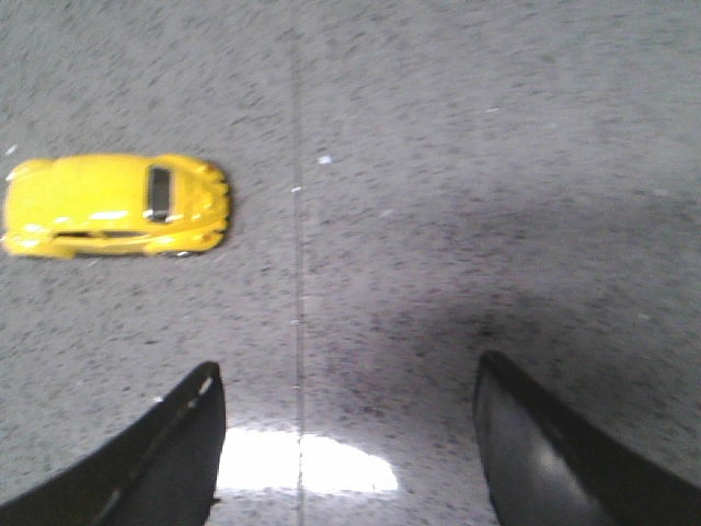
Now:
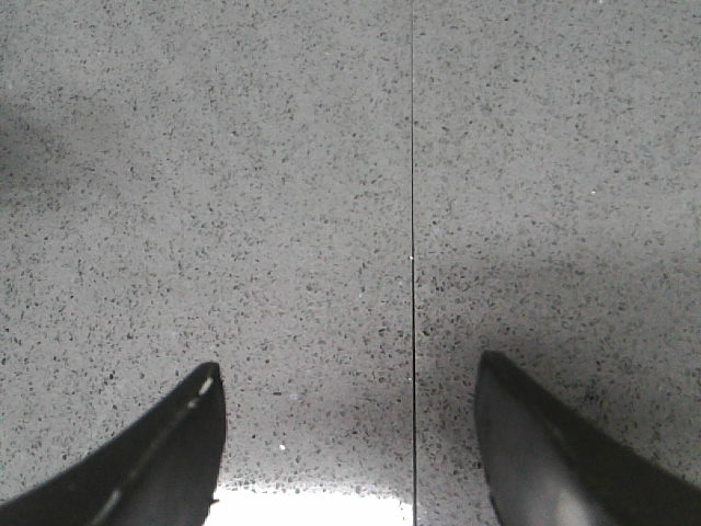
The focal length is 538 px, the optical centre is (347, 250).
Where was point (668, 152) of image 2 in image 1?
[571, 62]
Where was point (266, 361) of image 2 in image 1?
[133, 310]
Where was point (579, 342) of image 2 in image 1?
[470, 274]
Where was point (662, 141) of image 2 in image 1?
[565, 50]
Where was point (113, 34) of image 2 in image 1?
out of view
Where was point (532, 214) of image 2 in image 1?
[424, 136]
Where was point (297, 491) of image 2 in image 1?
hidden
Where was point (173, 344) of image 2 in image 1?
[29, 296]
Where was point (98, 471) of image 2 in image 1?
on the gripper
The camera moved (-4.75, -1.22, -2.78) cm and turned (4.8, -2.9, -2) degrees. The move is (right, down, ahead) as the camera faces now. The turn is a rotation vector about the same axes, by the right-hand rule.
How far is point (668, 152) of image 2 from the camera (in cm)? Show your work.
Match in image 1: (571, 62)
Lens distortion: small
Without the rotation = (571, 62) rotated by (-4.8, 2.9, 2) degrees = (603, 116)
Parallax in x = 603 - 668 = -65 px
Pixels from centre = 603 - 347 = 256 px
Depth = (focal length × move right - pixels from centre × move ahead) / parallax = (538 × (-4.75) - 256 × (-2.78)) / (-65) = (-2555.5 - (-711.68)) / (-65) = -1843.82 / (-65) = 28.4 cm
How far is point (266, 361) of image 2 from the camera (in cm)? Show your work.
Match in image 1: (133, 310)
Lens distortion: small
Without the rotation = (133, 310) rotated by (-4.8, 2.9, 2) degrees = (159, 348)
Parallax in x = 159 - 266 = -107 px
Pixels from centre = 159 - 347 = -188 px
Depth = (focal length × move right - pixels from centre × move ahead) / parallax = (538 × (-4.75) - (-188) × (-2.78)) / (-107) = (-2555.5 - 522.64) / (-107) = -3078.14 / (-107) = 28.8 cm
